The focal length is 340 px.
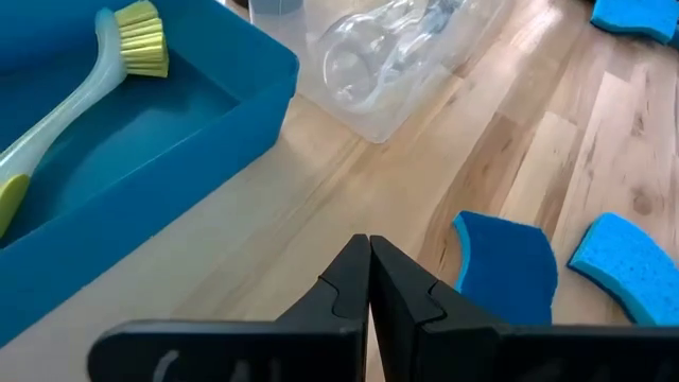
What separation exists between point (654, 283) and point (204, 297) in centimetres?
30.7

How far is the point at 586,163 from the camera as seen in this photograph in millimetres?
329

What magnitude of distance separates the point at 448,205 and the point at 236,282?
16.7 centimetres

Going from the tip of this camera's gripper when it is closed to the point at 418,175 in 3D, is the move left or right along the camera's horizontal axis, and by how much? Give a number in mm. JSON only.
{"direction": "right", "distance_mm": 53}

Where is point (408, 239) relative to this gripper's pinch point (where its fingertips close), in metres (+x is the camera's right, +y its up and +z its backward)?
(0.038, -0.013, -0.137)

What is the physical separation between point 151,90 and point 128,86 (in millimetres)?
17

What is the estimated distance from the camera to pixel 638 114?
1.293 feet

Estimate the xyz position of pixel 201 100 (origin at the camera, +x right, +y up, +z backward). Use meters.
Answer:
(-0.114, 0.077, -0.278)

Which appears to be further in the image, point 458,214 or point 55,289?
point 458,214

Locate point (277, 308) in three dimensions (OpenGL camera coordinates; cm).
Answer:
(-3.8, -6.7, -20.3)

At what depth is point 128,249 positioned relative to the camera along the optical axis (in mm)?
201

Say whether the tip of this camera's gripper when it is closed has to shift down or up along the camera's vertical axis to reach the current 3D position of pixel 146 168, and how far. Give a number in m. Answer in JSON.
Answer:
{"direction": "up", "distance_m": 0.032}

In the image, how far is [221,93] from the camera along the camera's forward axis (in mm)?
285

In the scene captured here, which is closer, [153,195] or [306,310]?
[306,310]

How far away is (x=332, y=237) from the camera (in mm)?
236

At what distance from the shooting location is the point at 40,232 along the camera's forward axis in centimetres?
14.0

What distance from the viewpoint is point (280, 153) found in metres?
0.27

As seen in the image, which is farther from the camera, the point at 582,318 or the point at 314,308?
the point at 582,318

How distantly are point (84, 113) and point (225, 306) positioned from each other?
0.590 feet

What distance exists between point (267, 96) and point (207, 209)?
0.280ft

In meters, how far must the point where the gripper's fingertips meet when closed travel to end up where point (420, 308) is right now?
0.05

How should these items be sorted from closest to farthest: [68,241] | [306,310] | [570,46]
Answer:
[306,310] → [68,241] → [570,46]

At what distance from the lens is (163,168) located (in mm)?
174

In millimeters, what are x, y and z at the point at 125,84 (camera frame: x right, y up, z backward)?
(-172, 88, -272)

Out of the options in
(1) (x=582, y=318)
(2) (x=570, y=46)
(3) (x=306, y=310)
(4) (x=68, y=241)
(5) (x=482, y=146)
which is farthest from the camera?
(2) (x=570, y=46)

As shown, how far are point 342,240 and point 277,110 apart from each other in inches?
3.88

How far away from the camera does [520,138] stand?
13.04 inches
